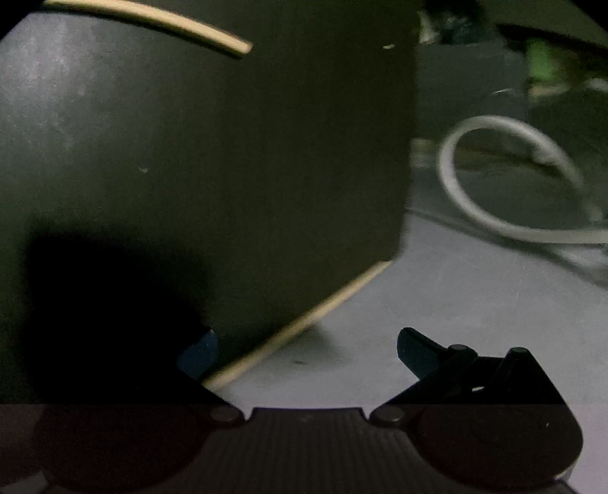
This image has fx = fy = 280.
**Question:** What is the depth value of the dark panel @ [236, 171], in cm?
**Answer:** About 12.1 cm

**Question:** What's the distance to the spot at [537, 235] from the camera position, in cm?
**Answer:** About 30.4 cm

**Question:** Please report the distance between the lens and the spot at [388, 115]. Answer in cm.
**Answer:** About 20.9 cm

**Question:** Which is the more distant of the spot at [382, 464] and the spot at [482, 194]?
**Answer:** The spot at [482, 194]

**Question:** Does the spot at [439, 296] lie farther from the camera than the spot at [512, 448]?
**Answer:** Yes

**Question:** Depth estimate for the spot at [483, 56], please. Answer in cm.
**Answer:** About 53.0 cm

